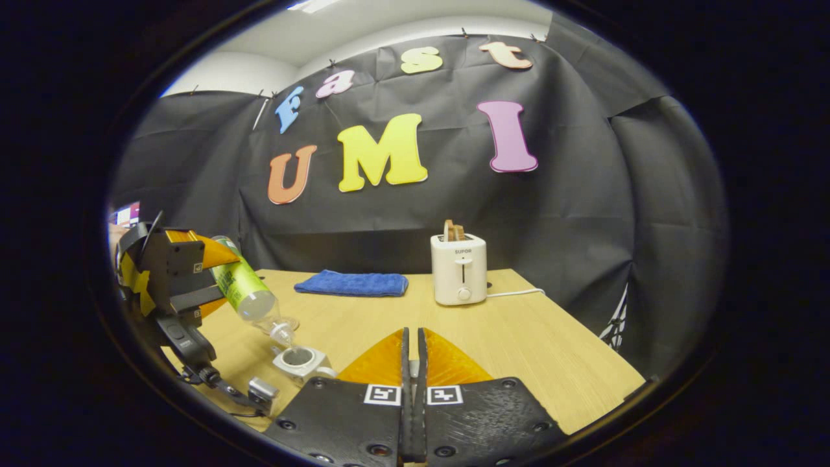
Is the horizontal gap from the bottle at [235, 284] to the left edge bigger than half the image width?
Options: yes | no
no
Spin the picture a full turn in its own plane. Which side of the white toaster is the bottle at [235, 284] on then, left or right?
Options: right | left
left
